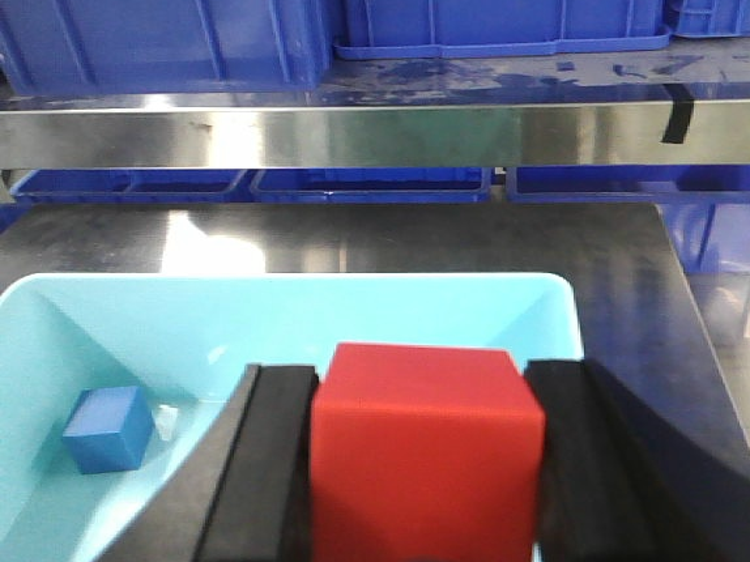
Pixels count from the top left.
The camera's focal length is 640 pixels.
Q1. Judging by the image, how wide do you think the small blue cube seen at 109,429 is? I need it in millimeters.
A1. 52 mm

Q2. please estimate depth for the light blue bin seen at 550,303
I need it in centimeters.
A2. 36.2 cm

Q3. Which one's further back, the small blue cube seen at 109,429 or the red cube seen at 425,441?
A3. the small blue cube

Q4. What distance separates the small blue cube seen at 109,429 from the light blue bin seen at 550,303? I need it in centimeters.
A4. 25.9 cm

